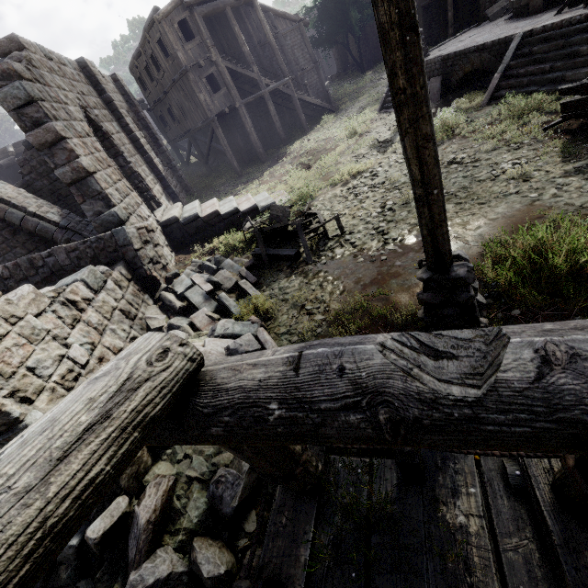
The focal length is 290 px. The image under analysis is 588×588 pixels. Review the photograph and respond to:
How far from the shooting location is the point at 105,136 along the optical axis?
36.4ft

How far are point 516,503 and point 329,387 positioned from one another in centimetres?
261

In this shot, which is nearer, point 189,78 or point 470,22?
point 189,78

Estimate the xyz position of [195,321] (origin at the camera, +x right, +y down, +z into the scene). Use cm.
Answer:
(-227, 62, 675)

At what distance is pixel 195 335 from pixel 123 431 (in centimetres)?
545

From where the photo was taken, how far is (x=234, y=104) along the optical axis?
1967 centimetres

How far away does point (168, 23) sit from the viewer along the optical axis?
16922mm

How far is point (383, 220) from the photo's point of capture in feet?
25.0

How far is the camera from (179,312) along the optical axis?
698 centimetres

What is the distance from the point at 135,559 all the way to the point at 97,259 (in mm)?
6518

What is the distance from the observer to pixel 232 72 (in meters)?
20.5

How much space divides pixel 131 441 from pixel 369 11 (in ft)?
143

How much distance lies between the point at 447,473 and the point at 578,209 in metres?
5.16

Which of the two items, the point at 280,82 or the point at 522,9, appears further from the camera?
the point at 280,82

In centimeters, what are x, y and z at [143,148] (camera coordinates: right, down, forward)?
(-716, -694, 1402)

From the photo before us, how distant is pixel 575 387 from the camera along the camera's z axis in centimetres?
94

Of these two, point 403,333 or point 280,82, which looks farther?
point 280,82

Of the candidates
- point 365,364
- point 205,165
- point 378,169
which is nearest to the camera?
point 365,364

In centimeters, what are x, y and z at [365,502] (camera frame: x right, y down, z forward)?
(72, 211, 299)

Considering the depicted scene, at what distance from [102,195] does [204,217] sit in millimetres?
3795

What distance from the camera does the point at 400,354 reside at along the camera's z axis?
130 centimetres

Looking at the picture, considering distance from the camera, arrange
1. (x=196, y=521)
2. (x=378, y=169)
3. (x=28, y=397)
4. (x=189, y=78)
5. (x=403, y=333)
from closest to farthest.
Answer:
(x=403, y=333)
(x=28, y=397)
(x=196, y=521)
(x=378, y=169)
(x=189, y=78)

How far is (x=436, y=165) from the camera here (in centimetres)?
281
